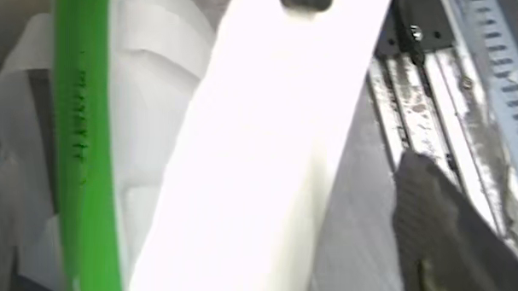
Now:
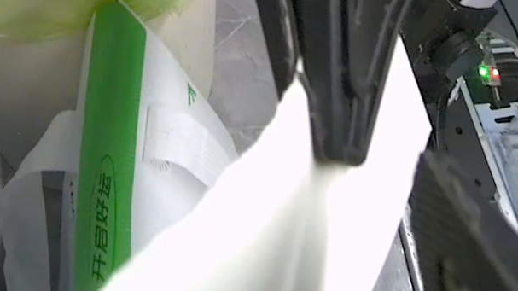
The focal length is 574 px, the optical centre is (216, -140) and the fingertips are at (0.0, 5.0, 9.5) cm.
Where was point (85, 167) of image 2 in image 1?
[60, 64]
